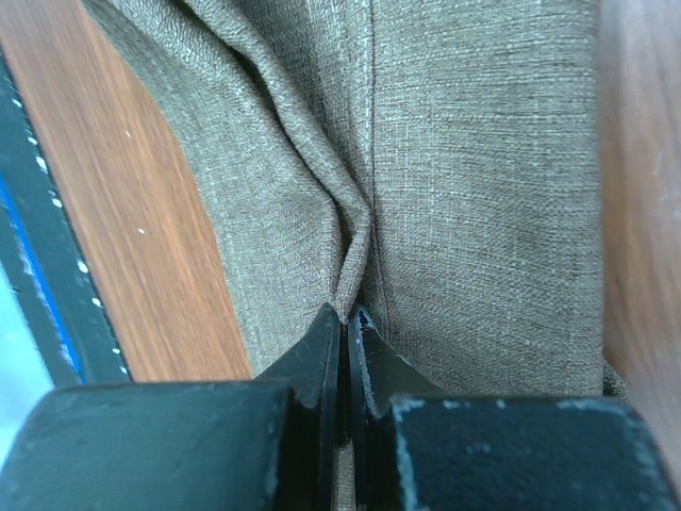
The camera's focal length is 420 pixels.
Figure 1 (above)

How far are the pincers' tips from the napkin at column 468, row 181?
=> Approx. 6.3 centimetres.
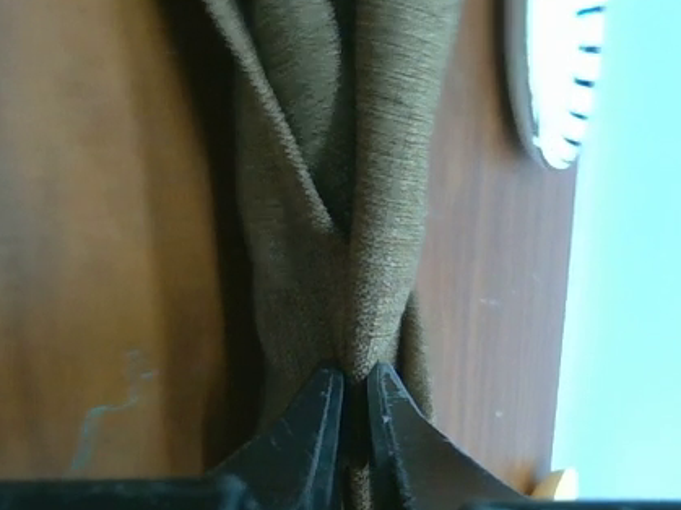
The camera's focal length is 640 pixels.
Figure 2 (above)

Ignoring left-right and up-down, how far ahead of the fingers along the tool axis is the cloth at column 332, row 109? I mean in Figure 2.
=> Approx. 4.1 centimetres.
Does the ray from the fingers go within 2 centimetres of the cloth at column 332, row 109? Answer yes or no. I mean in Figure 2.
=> No.
